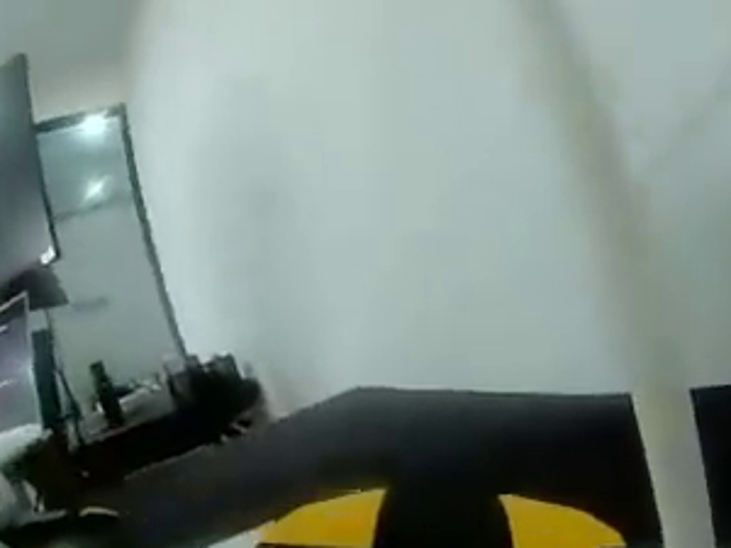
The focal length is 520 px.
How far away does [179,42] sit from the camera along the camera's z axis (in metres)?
1.50

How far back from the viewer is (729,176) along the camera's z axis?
0.33 metres

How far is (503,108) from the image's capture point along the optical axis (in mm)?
523

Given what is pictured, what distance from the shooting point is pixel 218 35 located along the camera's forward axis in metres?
1.19

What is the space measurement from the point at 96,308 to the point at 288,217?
6.857 ft

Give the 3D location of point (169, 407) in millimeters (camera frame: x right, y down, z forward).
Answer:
(-629, 419, 1520)

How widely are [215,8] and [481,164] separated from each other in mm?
973

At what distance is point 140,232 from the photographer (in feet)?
8.93

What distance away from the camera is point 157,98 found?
193.4 centimetres

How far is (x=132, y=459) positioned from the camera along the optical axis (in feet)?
4.39

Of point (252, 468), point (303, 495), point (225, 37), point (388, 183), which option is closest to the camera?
point (303, 495)

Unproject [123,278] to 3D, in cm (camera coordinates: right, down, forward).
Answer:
(-136.7, 3.2, 268.2)

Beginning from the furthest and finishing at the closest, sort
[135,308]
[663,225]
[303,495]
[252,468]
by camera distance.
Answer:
[135,308] > [252,468] > [303,495] > [663,225]

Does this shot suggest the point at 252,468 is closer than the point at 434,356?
Yes

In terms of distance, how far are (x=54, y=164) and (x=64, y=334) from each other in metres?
0.98

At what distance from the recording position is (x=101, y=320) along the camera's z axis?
2626mm

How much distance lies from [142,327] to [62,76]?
144.6 cm

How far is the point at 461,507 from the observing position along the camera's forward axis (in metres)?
0.36

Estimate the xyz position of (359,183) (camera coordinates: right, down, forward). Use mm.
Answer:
(-11, -142, 809)

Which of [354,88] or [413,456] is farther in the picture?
[354,88]

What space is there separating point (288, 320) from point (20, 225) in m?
0.68

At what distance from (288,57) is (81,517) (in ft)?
2.69

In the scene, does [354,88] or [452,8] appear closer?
[452,8]
